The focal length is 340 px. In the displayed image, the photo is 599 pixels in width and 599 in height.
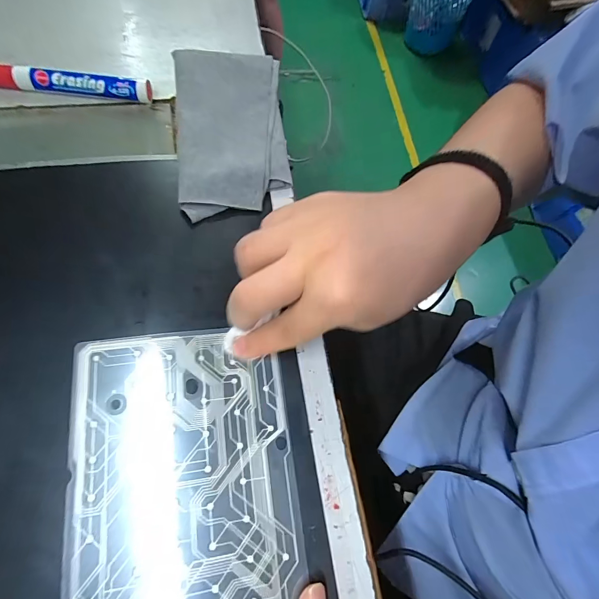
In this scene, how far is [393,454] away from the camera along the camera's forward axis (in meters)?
0.363

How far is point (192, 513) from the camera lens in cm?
17.6

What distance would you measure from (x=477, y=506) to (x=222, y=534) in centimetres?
23.3

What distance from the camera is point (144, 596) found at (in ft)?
0.527

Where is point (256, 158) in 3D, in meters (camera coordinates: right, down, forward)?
(-0.033, -0.104, 0.252)

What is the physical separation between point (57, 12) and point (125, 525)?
49.4 centimetres

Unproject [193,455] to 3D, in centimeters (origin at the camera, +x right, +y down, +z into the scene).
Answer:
(-6.1, 8.9, 18.6)

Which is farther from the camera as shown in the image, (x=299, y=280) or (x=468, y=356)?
(x=468, y=356)

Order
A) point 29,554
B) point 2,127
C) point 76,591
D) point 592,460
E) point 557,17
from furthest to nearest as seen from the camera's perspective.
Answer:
point 557,17
point 29,554
point 2,127
point 592,460
point 76,591

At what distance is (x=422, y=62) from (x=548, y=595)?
2136 mm

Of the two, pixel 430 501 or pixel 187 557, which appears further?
pixel 430 501

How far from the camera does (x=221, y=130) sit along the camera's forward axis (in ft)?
0.843

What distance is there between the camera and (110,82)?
0.853 ft

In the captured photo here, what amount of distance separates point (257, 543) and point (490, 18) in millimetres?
2475

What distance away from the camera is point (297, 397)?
20.7 centimetres

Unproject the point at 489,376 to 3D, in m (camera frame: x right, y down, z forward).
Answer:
(0.180, 0.074, 0.322)

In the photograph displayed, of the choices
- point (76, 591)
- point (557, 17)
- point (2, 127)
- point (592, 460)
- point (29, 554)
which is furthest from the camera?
point (557, 17)

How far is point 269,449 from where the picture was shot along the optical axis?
0.636 ft

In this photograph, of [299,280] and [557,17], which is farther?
[557,17]

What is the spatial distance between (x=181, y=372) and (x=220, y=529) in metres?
0.088

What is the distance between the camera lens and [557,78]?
0.871 ft

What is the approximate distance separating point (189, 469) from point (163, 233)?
0.178 metres

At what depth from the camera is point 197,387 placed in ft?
0.655
